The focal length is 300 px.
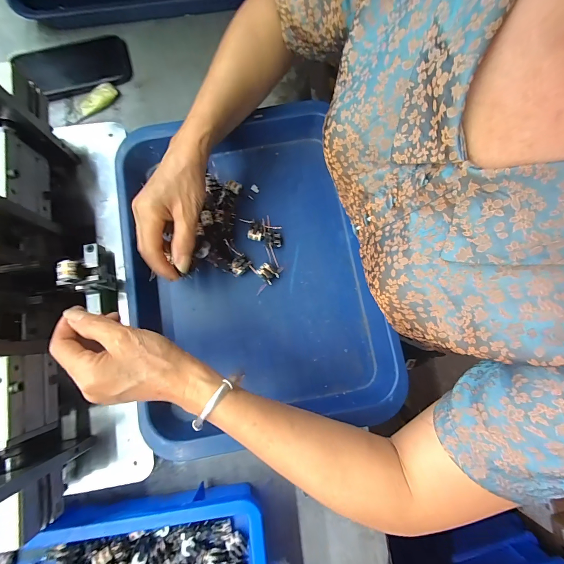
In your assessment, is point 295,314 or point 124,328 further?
point 295,314

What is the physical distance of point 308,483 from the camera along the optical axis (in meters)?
0.23

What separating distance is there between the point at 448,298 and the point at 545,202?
7.7cm

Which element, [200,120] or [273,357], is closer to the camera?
[200,120]

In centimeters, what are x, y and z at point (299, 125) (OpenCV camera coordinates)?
(2.3, -20.2, 39.3)

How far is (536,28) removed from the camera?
142 millimetres

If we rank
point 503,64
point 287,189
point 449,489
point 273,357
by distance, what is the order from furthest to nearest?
point 287,189
point 273,357
point 449,489
point 503,64

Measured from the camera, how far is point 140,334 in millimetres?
246

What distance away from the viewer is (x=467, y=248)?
18.5 centimetres

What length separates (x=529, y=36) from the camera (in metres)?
0.14

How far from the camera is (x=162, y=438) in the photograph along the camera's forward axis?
317 mm

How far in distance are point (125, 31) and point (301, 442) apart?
2.076ft

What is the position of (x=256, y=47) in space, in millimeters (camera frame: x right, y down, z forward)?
(-27, -243, 316)

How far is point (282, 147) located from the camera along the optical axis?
419mm

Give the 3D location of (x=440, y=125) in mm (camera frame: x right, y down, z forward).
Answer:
(93, -91, 178)

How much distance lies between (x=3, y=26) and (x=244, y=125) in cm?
44.3

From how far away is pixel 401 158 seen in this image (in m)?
0.22

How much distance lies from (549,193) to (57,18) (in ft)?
2.17

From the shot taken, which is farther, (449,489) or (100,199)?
(100,199)

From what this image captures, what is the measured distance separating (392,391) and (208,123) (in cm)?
33.8

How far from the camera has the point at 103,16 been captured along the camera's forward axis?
0.46 meters

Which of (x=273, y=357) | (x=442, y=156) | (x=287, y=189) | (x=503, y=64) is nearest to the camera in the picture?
(x=503, y=64)

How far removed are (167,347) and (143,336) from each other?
0.069 ft
